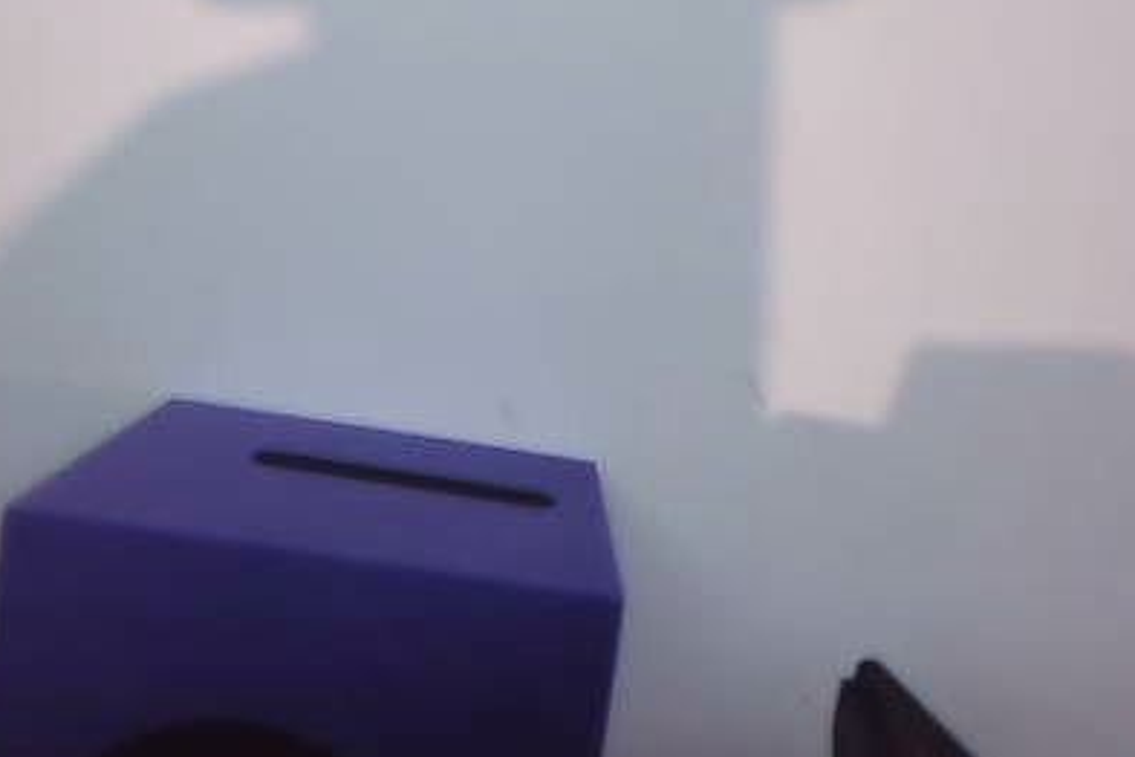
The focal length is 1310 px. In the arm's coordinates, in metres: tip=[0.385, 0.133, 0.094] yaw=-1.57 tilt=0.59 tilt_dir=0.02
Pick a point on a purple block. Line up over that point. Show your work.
Purple block: at (301, 657)
Where the gripper would land: (375, 676)
Offset right in the picture ≈ -0.006 m
Offset up in the picture ≈ 0.001 m
Picture right, in the arm's axes = (cos(yaw), sin(yaw)) = (cos(-1.57), sin(-1.57)) = (0.001, -1.000)
Picture up, in the arm's axes = (-sin(yaw), cos(yaw)) = (1.000, 0.001)
Move = offset right × picture right + offset up × picture up = -0.006 × (0.001, -1.000) + 0.001 × (1.000, 0.001) = (0.001, 0.006) m
Goal = tip + move = (0.385, 0.133) + (0.001, 0.006) = (0.386, 0.139) m
Length of the move = √(0.001² + 0.006²) = 0.006 m
Lined up before moving (within 0.02 m)? 0.006 < 0.02, so yes
